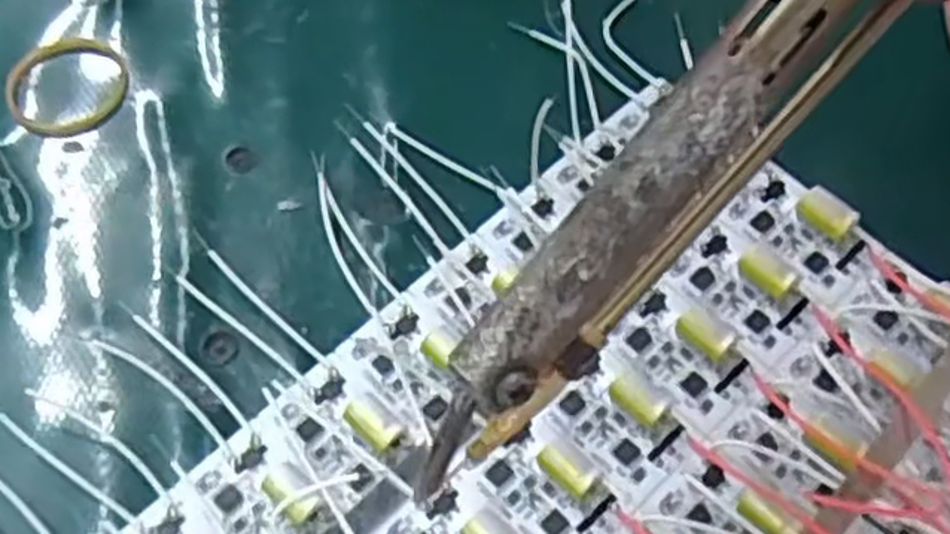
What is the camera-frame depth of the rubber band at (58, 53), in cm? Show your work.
Edge pixels: (4, 89), (129, 89)
Physical size across the line of sight ≈ 3.2 cm
Size in pixels = 129 - 4 = 125 px
Focal length ≈ 980 px
Distance from the camera = focal length × physical size / size in pixels = 980 × 3.2 / 125 = 25.1 cm
